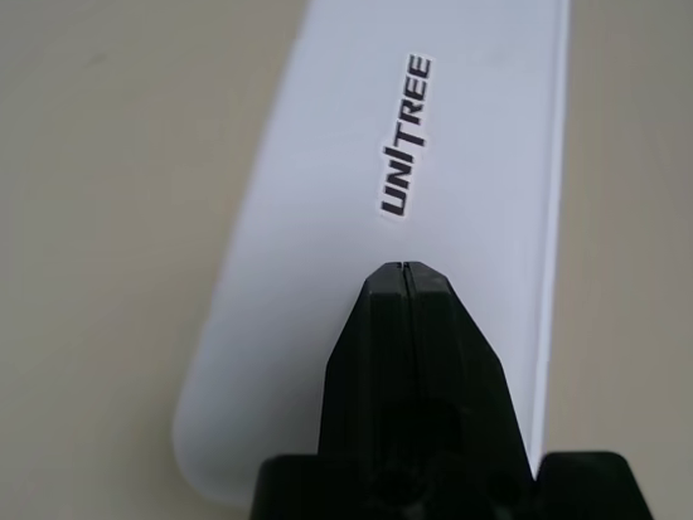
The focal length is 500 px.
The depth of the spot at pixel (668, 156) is 16 cm.
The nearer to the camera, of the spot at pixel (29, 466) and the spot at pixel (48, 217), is the spot at pixel (29, 466).
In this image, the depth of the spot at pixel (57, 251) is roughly 16 cm.
